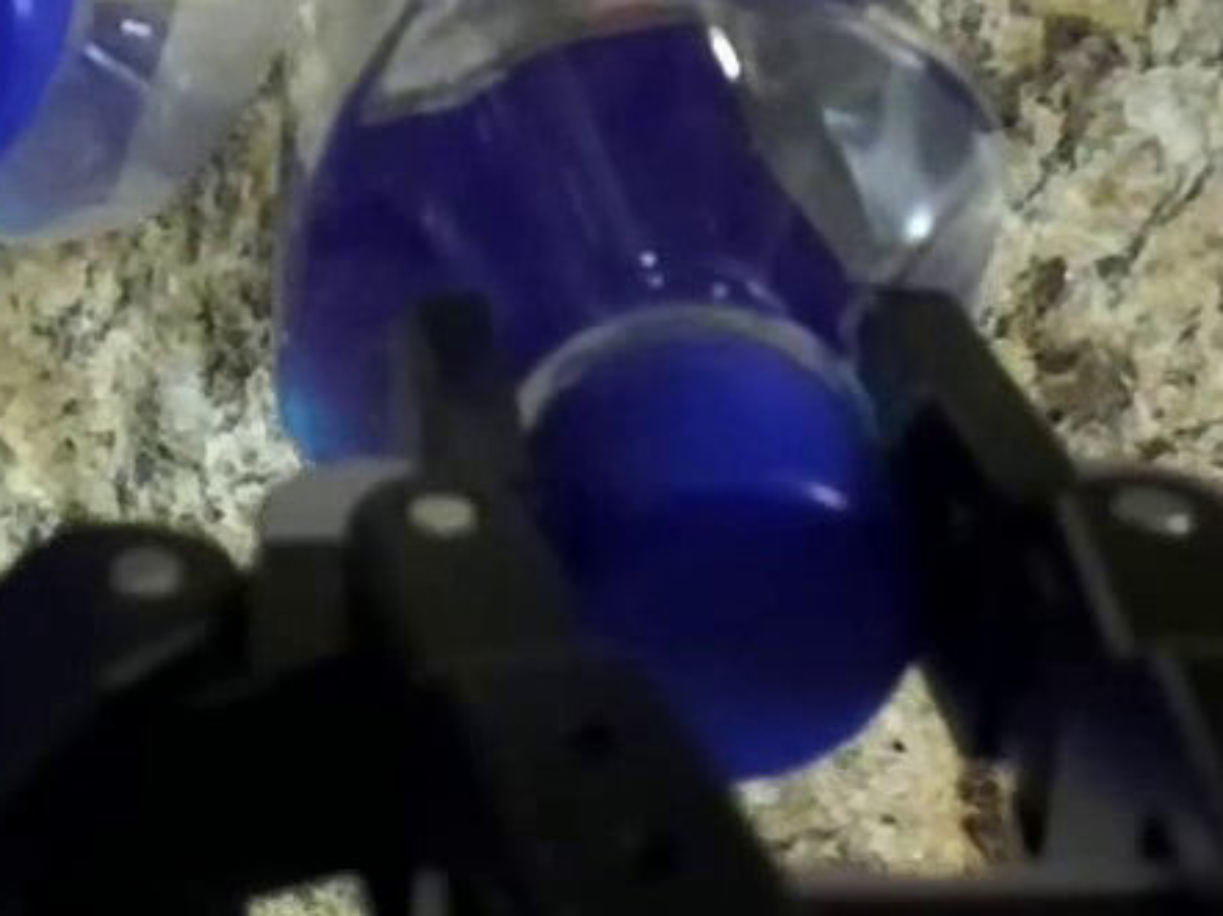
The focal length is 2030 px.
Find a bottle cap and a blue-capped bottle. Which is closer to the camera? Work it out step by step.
Bottle cap: at (715, 505), depth ≈ 14.3 cm
Blue-capped bottle: at (640, 136), depth ≈ 17.2 cm
Depths: 14.3 < 17.2
Closer: bottle cap
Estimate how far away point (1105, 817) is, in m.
0.113
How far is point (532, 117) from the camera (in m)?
0.175
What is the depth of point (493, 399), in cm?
14.8
